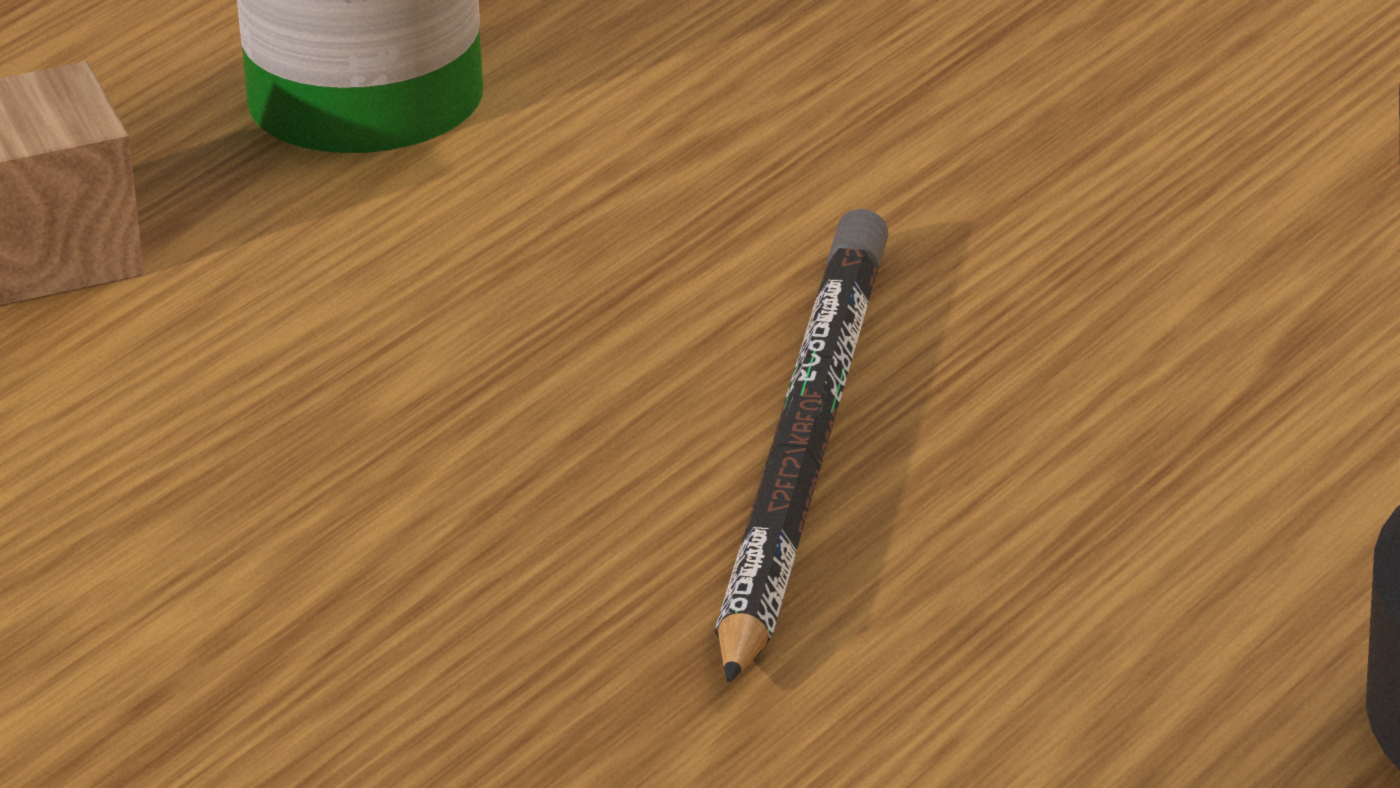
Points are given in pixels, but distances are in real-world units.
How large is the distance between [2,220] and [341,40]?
0.082 m

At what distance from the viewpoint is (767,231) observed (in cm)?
92.0

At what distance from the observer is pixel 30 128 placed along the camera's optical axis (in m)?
0.899

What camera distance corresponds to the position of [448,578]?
825 mm

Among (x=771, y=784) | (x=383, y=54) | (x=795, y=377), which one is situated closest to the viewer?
(x=771, y=784)

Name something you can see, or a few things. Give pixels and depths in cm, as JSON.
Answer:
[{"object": "pencil", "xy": [800, 441], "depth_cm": 84.1}]

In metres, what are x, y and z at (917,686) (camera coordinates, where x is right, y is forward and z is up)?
(0.036, 0.795, -0.049)

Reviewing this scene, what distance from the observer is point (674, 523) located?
837 mm

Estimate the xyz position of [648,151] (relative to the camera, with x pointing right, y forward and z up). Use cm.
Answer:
(-1.0, 94.7, 4.8)

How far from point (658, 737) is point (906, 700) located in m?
0.042

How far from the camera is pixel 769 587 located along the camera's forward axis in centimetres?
80.5

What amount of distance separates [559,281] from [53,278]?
0.315 ft

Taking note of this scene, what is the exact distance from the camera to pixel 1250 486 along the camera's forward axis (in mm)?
841

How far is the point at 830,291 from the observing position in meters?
0.883

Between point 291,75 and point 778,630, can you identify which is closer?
point 778,630

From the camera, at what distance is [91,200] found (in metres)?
0.900

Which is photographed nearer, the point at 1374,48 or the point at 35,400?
the point at 35,400

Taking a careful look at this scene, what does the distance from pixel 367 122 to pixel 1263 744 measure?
0.256m
